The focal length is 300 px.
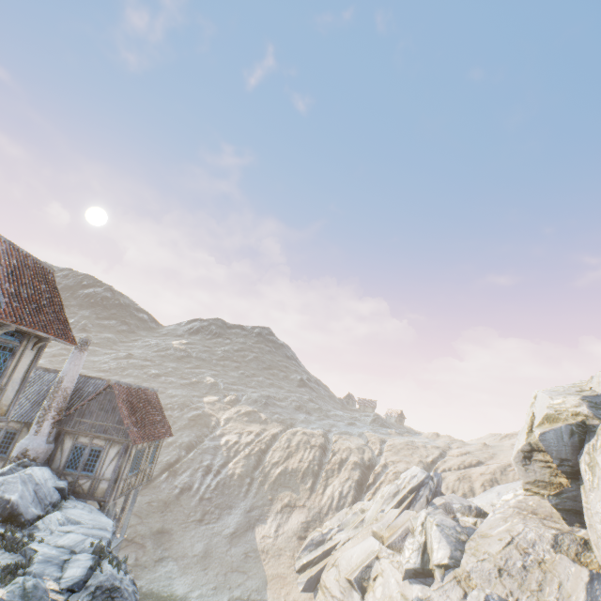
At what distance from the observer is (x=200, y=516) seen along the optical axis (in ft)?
114

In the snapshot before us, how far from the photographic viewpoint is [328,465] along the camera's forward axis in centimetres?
4688

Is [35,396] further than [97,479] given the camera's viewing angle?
Yes

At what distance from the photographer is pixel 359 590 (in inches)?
955

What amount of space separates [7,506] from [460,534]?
29001mm

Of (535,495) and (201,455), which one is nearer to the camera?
(535,495)

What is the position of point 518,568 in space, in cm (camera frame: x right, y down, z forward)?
(1386, 1702, 1908)

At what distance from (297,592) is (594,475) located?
25.2 m

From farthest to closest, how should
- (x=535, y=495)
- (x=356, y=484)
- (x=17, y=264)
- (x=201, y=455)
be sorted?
(x=201, y=455), (x=356, y=484), (x=535, y=495), (x=17, y=264)

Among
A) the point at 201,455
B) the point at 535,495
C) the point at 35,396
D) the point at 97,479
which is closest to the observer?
the point at 97,479

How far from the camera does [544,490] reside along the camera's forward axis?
23078 mm

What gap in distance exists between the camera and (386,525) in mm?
29469

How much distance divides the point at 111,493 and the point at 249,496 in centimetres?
2818

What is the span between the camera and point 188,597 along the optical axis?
25.0 metres

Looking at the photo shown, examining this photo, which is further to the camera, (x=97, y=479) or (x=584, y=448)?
(x=584, y=448)

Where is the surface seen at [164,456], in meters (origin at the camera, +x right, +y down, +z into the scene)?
(-19.47, 22.44, 43.12)

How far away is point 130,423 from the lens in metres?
17.5

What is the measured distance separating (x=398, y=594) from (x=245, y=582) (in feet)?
45.4

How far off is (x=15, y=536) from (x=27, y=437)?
24.0 feet

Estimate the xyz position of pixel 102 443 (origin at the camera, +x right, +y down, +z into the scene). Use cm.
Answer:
(-1116, 809, 1697)

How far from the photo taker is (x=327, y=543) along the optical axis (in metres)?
31.7

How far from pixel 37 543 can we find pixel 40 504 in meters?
2.83

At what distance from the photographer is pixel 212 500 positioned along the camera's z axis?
37500mm
